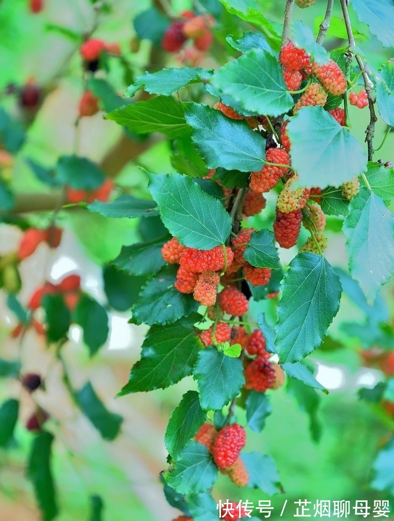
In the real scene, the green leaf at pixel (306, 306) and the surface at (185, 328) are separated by three inches, point to point.
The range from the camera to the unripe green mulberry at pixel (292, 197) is seventeen inches.
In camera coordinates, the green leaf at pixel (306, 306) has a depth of eighteen inches.
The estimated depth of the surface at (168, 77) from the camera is nineteen inches.
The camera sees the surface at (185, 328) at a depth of nineteen inches.
